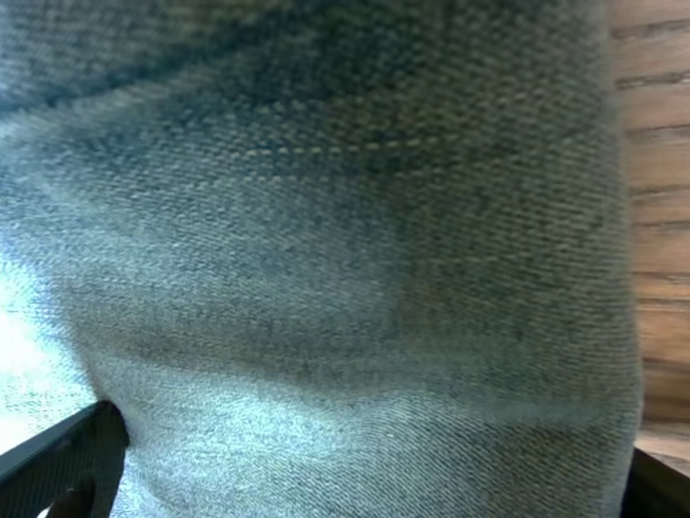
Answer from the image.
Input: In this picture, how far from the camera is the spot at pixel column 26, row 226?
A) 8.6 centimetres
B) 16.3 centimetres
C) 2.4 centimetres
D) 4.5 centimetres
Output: A) 8.6 centimetres
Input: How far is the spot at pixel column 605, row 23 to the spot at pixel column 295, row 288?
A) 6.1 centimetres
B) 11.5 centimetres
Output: A) 6.1 centimetres
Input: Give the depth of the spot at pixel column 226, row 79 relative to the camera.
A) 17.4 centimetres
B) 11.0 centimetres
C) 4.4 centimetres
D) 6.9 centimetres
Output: D) 6.9 centimetres
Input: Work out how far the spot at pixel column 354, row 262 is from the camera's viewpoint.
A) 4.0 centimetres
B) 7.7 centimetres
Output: B) 7.7 centimetres
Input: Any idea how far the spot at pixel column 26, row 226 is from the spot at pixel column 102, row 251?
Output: 1.7 centimetres.
